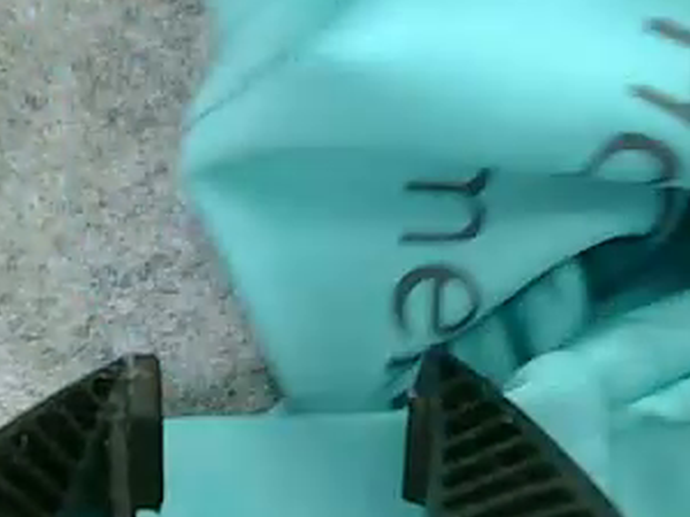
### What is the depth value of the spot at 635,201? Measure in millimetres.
143mm

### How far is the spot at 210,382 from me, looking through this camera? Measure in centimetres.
18.3cm

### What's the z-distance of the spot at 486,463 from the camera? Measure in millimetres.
112mm

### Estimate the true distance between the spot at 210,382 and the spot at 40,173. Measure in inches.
1.8in

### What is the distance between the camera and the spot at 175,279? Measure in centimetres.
17.7cm

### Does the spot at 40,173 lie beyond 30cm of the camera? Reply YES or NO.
NO

